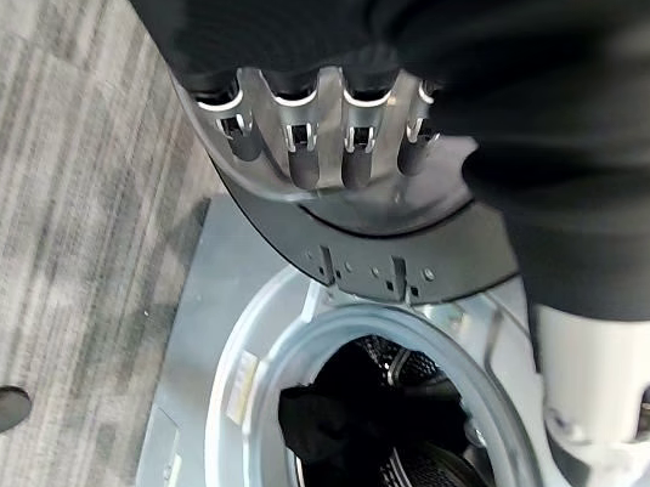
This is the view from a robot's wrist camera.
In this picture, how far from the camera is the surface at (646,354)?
63 millimeters.

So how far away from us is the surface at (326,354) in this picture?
493 millimeters.

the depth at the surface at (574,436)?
80 millimeters.

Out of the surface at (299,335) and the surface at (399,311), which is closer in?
The surface at (399,311).

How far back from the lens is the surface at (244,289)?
538 millimeters.

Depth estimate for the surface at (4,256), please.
507 millimeters.

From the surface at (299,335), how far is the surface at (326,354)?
44 millimeters.

